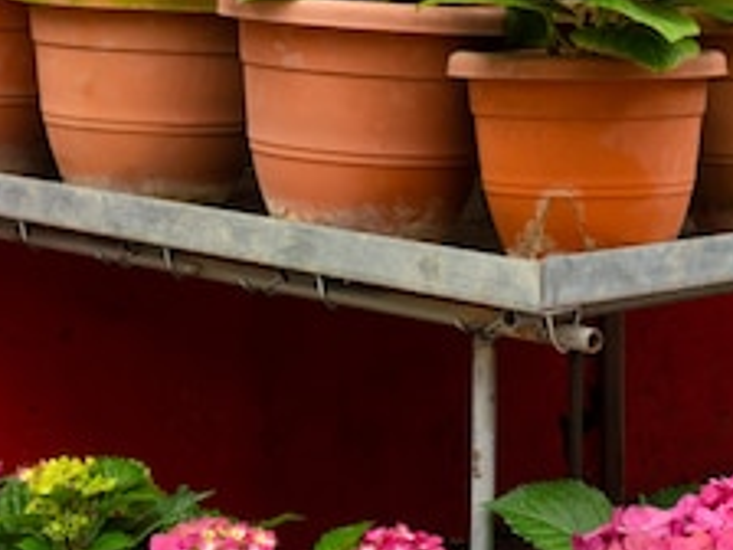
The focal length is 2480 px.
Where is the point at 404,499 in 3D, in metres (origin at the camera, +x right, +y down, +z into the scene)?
(0.07, 0.43, 4.77)

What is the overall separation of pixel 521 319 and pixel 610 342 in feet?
5.85

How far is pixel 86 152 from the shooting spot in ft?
12.0

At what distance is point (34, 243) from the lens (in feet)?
12.6

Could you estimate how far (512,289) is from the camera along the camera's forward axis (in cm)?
296

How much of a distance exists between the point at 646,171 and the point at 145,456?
1.52 meters

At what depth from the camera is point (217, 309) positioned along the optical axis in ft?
14.3

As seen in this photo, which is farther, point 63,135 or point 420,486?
point 420,486

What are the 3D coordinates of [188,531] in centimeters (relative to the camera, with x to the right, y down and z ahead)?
(-22, 32, 311)

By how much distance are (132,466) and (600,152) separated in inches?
34.0

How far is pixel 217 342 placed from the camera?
4382 mm

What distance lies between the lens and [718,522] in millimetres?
2946

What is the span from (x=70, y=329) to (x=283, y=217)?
38.4 inches

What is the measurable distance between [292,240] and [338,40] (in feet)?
0.89

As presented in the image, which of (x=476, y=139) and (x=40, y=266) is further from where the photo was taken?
(x=40, y=266)

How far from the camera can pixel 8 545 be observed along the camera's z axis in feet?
11.3

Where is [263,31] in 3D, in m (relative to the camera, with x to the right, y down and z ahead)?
(-0.13, -0.32, 3.29)

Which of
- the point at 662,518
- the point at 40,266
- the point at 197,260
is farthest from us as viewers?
the point at 40,266

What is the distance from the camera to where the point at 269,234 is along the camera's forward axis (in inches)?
130

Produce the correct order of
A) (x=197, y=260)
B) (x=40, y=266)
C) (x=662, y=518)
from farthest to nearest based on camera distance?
(x=40, y=266)
(x=197, y=260)
(x=662, y=518)

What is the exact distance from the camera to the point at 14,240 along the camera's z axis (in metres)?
3.87

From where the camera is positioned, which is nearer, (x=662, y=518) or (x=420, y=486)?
(x=662, y=518)

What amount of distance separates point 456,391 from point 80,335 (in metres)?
0.88
